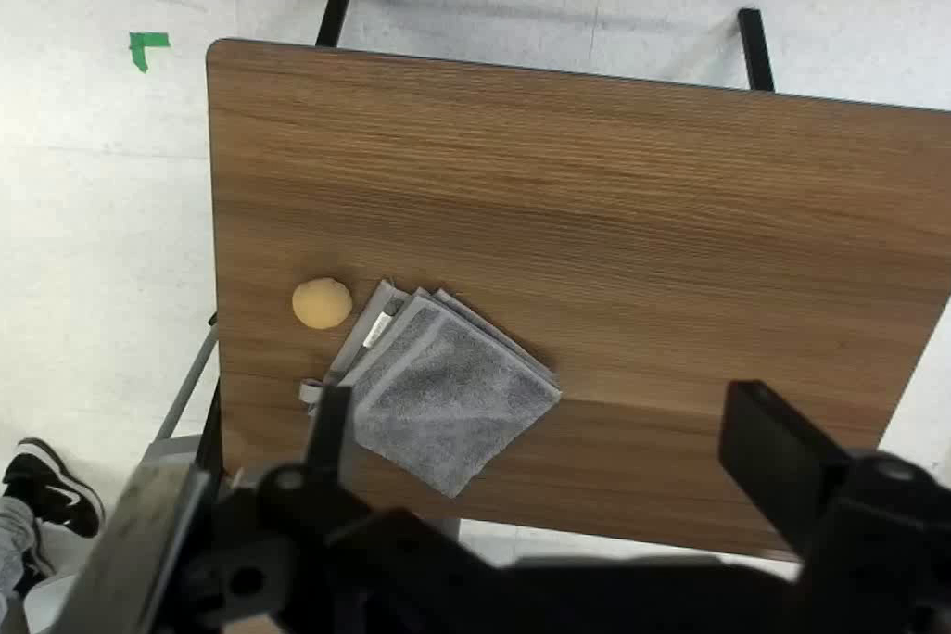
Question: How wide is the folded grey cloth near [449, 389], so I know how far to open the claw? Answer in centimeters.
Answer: 16.5

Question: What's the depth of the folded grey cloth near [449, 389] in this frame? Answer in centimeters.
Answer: 64.7

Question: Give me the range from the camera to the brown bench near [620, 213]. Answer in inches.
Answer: 22.0

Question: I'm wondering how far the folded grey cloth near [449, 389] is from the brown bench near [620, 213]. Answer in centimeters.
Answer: 22.3

